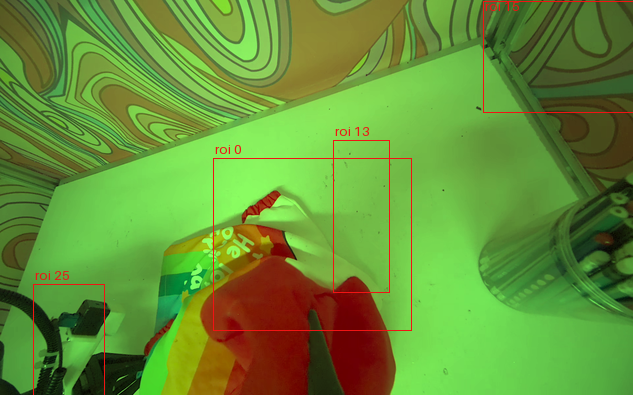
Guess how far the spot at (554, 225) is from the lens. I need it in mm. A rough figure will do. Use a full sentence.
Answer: From where the picture was taken, the spot at (554, 225) is about 176mm away.
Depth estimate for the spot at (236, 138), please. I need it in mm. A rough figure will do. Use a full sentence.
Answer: Seen from the camera, the spot at (236, 138) lies at a depth of 503mm.
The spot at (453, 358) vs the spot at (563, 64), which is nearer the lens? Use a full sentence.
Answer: Of the spot at (563, 64) and the spot at (453, 358), the one nearer the lens is the spot at (453, 358).
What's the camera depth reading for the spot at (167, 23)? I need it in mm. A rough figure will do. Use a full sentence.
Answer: The range from the camera to the spot at (167, 23) is 371mm.
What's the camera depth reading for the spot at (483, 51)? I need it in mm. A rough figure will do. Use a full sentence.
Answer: The depth of the spot at (483, 51) is 410mm.
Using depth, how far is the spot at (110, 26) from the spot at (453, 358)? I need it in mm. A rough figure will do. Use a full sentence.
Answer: From the spot at (110, 26) to the spot at (453, 358) it is 678mm.
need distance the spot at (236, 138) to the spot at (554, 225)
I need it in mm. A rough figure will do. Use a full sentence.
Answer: Between the spot at (236, 138) and the spot at (554, 225), the distance is 504mm.
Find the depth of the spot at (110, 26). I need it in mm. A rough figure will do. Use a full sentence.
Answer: The z-distance from the camera to the spot at (110, 26) is 366mm.
